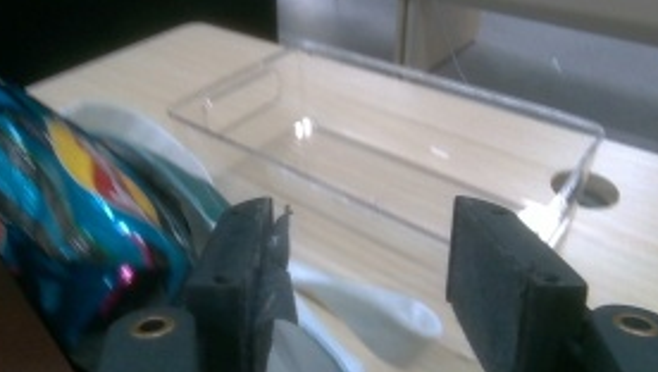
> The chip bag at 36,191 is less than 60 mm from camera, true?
no
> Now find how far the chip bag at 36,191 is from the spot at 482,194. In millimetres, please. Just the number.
337
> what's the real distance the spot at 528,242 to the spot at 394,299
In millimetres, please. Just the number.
250
